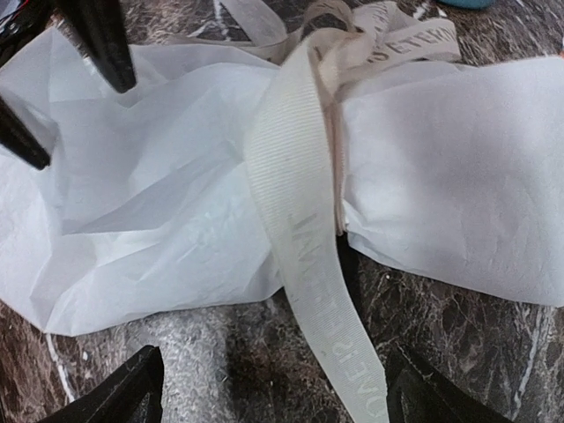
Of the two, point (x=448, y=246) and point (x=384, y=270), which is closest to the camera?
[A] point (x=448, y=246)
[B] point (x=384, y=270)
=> A
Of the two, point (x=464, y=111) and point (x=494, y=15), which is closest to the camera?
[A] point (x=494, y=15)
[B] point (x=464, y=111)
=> B
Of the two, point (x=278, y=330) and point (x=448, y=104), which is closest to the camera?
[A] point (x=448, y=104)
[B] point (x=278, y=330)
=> A
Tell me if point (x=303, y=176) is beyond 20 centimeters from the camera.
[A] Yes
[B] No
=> B
